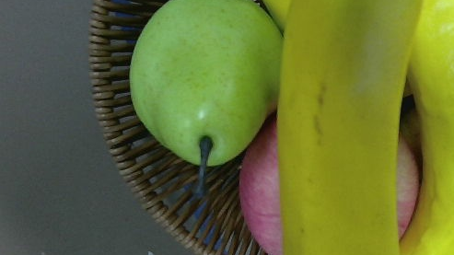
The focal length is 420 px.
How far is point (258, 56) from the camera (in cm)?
16.9
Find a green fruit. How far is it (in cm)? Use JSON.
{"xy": [204, 63], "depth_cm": 15.6}
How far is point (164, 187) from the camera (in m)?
0.220
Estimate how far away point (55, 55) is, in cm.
23.3
